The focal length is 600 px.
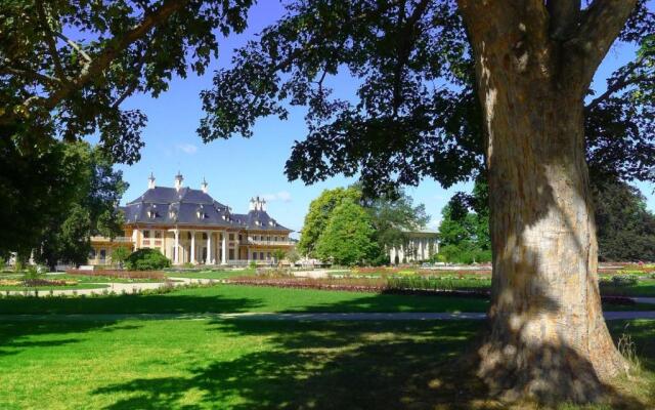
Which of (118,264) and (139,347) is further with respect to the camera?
(118,264)

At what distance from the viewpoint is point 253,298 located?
72.5 feet

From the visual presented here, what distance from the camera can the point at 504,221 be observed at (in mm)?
6680

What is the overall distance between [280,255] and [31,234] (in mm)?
53710

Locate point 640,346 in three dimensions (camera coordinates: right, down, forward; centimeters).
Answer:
(485, 220, 923)

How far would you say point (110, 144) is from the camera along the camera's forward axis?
10945 mm

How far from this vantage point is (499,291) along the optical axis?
672cm

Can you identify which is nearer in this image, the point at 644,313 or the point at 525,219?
the point at 525,219

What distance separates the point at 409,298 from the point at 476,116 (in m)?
10.8

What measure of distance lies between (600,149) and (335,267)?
56.4 m

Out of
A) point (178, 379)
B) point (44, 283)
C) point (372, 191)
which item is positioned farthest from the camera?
point (44, 283)

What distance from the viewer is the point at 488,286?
82.8ft

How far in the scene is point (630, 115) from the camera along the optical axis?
13.2 meters

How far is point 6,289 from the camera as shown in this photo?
27828 mm

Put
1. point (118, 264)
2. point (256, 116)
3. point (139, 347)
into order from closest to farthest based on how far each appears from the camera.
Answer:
1. point (139, 347)
2. point (256, 116)
3. point (118, 264)

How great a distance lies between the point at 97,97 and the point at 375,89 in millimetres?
6596

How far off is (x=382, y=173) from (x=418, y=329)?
402 cm

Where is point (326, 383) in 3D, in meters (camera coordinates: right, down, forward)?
(-0.01, 2.17, 7.23)

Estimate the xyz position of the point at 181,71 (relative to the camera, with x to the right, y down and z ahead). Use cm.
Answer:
(-248, -227, 1014)

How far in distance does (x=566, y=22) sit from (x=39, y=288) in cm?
2855

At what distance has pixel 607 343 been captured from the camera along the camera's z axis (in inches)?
252

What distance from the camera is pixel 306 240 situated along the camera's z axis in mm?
79000

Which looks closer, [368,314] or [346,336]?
[346,336]
